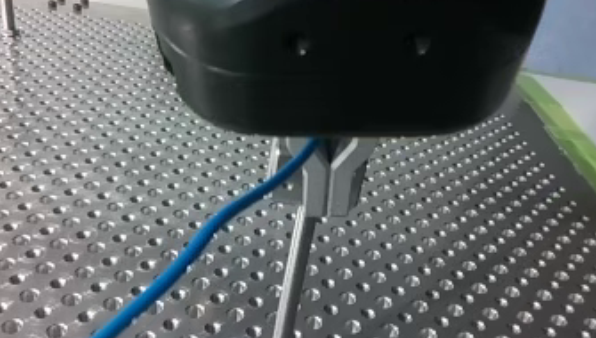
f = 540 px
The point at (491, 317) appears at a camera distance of 12.0 in.
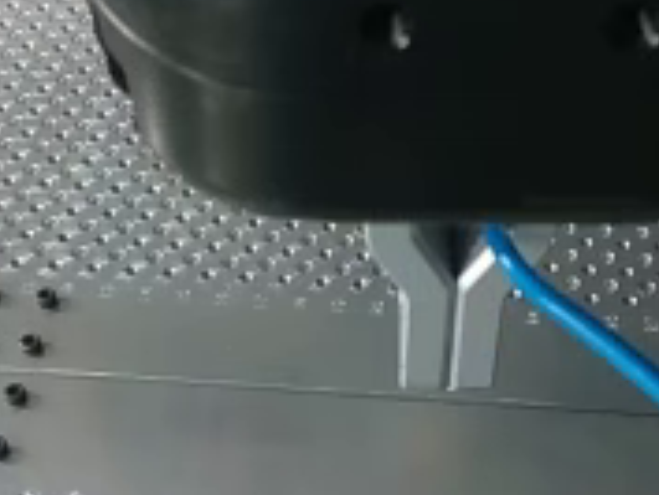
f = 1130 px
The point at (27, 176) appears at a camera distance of 25.3 in.
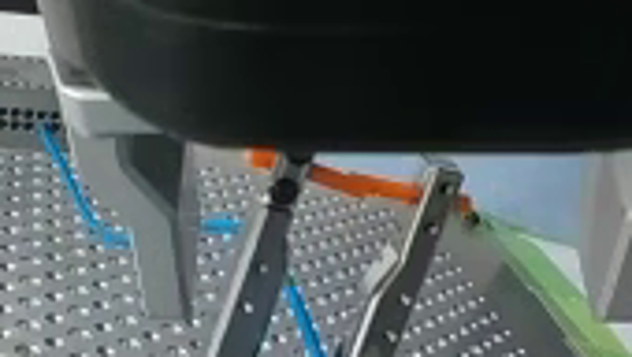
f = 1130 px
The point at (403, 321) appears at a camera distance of 7.3 in.
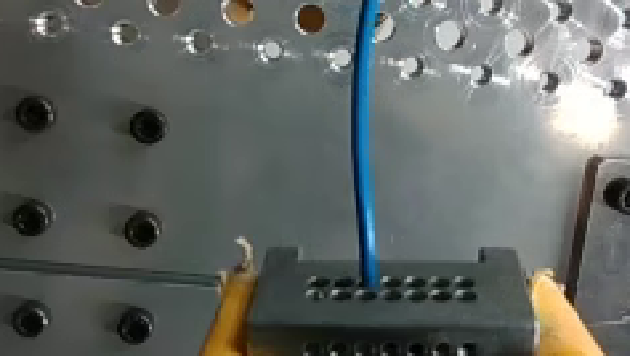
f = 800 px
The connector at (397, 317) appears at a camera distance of 4.4 in.
